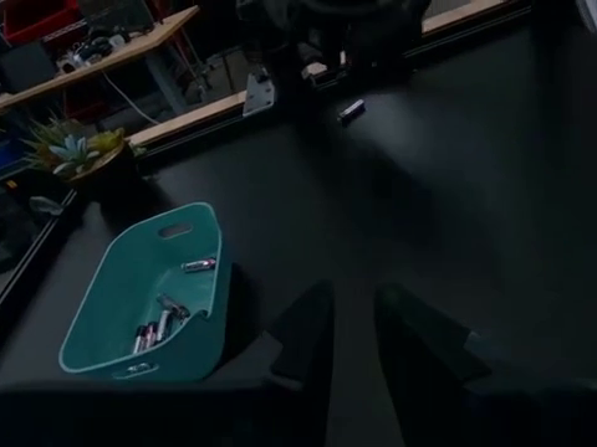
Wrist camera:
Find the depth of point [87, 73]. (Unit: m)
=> Approximately 2.369 m.
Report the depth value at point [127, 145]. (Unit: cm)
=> Approximately 59.0 cm.
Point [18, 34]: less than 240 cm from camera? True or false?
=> False.
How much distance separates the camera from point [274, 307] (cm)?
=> Approximately 32.5 cm.
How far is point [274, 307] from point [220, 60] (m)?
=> Approximately 3.392 m.
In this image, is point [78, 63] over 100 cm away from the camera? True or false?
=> True.
